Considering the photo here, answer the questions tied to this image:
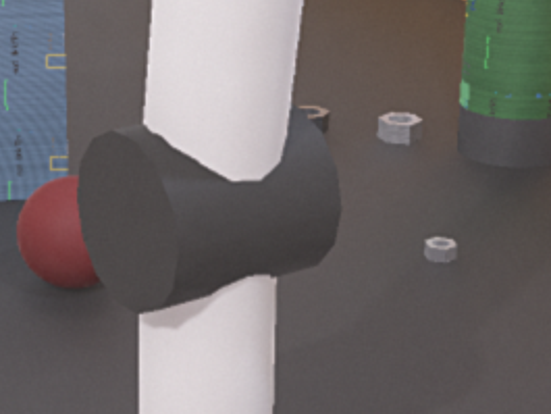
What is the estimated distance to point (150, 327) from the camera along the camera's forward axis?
0.61 metres

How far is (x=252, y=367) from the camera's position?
617mm

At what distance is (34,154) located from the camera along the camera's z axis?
113.0 centimetres

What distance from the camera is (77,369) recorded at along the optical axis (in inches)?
34.77

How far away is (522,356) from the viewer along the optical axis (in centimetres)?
91.4

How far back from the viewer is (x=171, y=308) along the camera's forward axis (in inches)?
23.74

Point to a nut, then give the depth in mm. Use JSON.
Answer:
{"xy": [400, 127], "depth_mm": 1282}

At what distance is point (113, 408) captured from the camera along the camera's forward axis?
2.755ft

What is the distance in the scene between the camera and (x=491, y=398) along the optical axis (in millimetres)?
863
